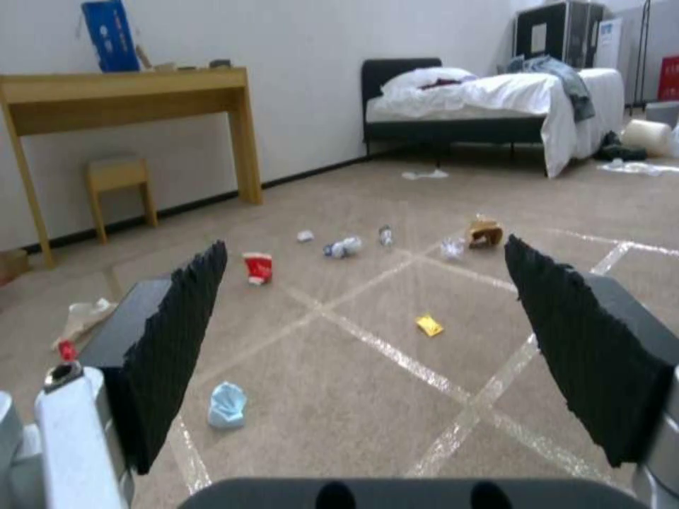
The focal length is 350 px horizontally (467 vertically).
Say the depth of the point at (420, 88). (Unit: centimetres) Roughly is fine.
The depth is 353 centimetres.

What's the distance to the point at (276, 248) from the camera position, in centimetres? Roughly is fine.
It's about 186 centimetres away.

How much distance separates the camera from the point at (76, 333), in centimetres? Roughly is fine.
Around 123 centimetres.

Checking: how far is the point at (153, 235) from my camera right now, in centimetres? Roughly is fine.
That's 232 centimetres.

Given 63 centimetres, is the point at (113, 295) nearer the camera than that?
No.

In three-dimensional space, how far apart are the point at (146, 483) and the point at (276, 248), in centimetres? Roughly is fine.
My estimate is 120 centimetres.

